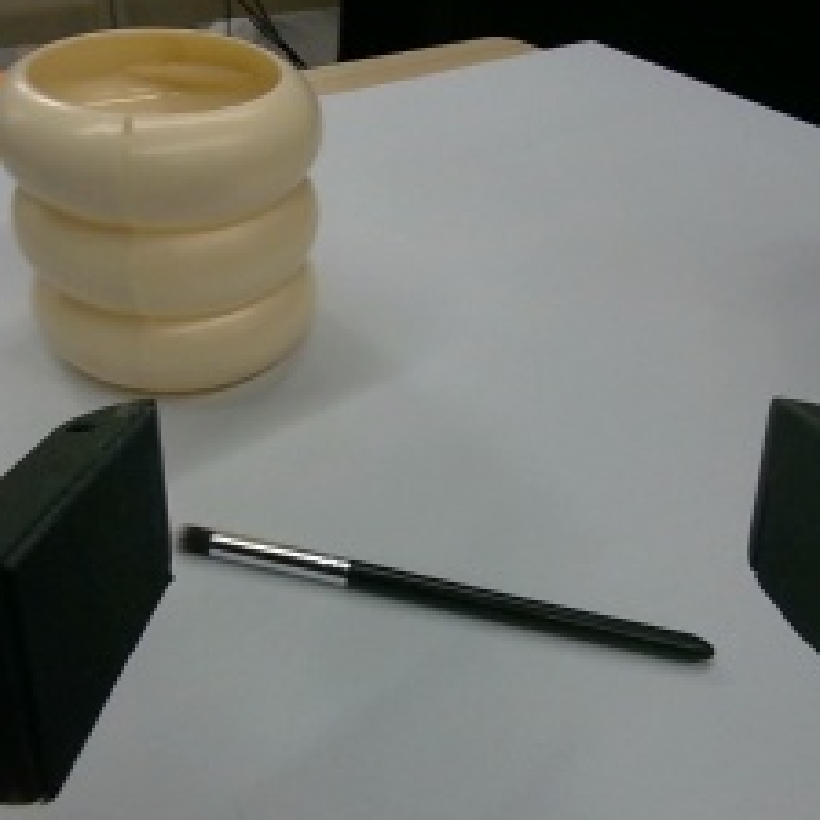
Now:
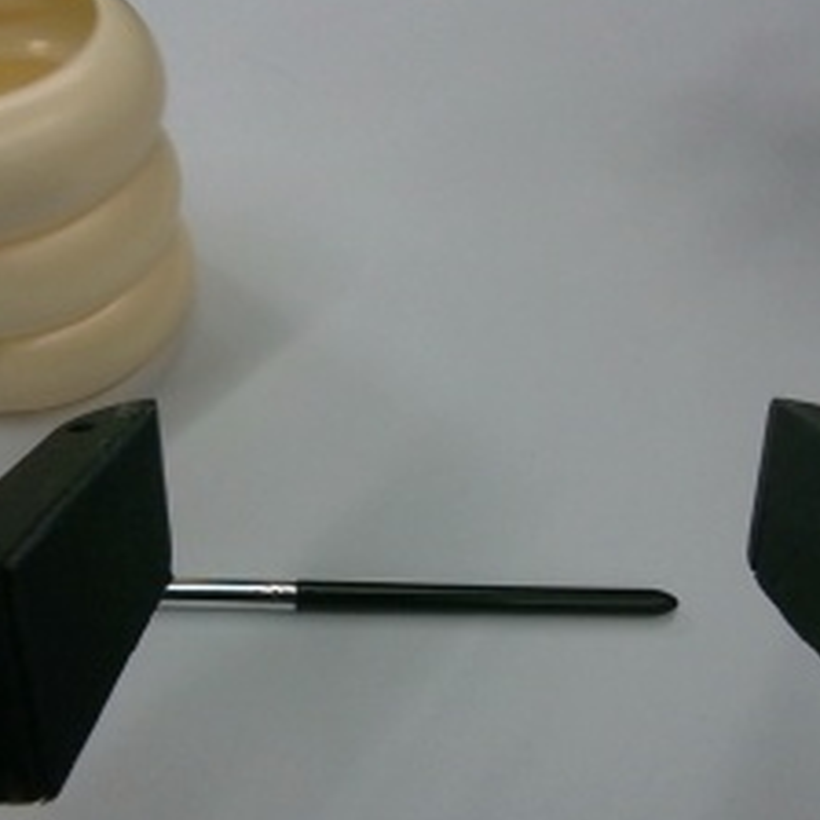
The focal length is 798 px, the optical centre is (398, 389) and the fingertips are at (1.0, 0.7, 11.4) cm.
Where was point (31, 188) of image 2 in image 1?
[202, 186]
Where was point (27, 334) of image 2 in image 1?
[170, 318]
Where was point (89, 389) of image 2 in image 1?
[207, 384]
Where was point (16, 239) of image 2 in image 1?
[181, 230]
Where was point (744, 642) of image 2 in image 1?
[776, 695]
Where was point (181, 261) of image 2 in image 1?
[304, 293]
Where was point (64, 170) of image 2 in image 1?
[229, 177]
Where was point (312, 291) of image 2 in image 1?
[414, 340]
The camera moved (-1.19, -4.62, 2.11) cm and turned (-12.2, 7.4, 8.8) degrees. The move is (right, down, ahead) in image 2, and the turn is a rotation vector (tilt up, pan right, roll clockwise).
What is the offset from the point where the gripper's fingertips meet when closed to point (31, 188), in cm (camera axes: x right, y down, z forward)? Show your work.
In image 1: (202, 186)
Lens distortion: small
With the camera's turn undone = (202, 186) rotated by (12.2, -7.4, -8.8) degrees = (20, 24)
Parallax in y = 24 - 188 = -164 px
Pixels from centre = 24 - 389 = -365 px
Depth = (focal length · move down - pixels from centre · move ahead) / parallax = (798 · (-4.62) - (-365) · 2.11) / (-164) = (-3686.76 - (-770.15)) / (-164) = -2916.61 / (-164) = 17.8 cm
Right of the camera = (x - centre x) · depth / focal length = (31 - 398) · 17.8 / 798 = -8.2 cm
Down from the camera = (y - centre y) · depth / focal length = (188 - 389) · 17.8 / 798 = -4.5 cm
Offset = (right, down, depth) - fingertips = (-8.2, -4.5, 17.8) - (1.0, 0.7, 11.4) = (-9.2, -5.2, 6.4) cm
Would closing now pinch that exact spot? no
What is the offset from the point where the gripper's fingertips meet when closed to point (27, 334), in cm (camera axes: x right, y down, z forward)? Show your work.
In image 1: (170, 318)
Lens distortion: small
With the camera's turn undone = (170, 318) rotated by (12.2, -7.4, -8.8) degrees = (19, 181)
Parallax in y = 181 - 334 = -153 px
Pixels from centre = 181 - 389 = -208 px
Depth = (focal length · move down - pixels from centre · move ahead) / parallax = (798 · (-4.62) - (-208) · 2.11) / (-153) = (-3686.76 - (-438.88)) / (-153) = -3247.88 / (-153) = 21.2 cm
Right of the camera = (x - centre x) · depth / focal length = (27 - 398) · 21.2 / 798 = -9.9 cm
Down from the camera = (y - centre y) · depth / focal length = (334 - 389) · 21.2 / 798 = -1.5 cm
Offset = (right, down, depth) - fingertips = (-9.9, -1.5, 21.2) - (1.0, 0.7, 11.4) = (-10.9, -2.2, 9.8) cm
Would closing now pinch that exact spot? no
